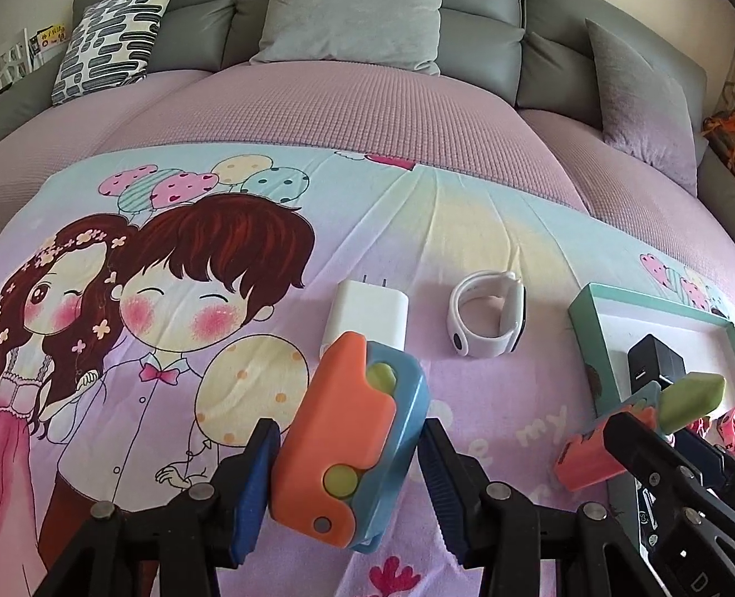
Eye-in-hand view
Which is the more distant of the surface at x=553, y=357 and the surface at x=57, y=415? -> surface at x=553, y=357
Tell me the distance from the viewpoint to the surface at x=168, y=208. Answer in cm. -> 24.5
Is it the case that the surface at x=309, y=192 is closer to the camera than the surface at x=530, y=172? Return a boolean. -> True
Estimate the distance from the camera to the surface at x=446, y=159. Answer in cm. -> 38.1
